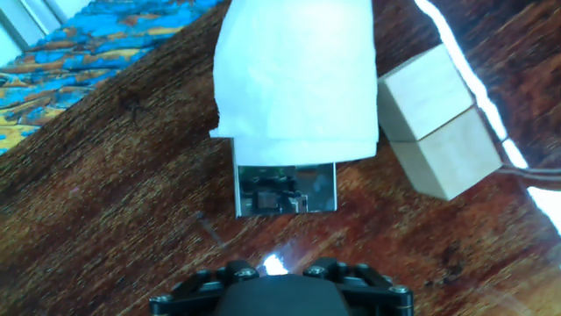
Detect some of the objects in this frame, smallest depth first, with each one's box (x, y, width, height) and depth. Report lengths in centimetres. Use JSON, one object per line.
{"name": "white cloth", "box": [210, 0, 169, 166], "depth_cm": 26.2}
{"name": "wooden block", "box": [378, 45, 96, 96], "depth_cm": 33.8}
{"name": "wooden block", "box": [390, 109, 112, 91], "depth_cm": 34.6}

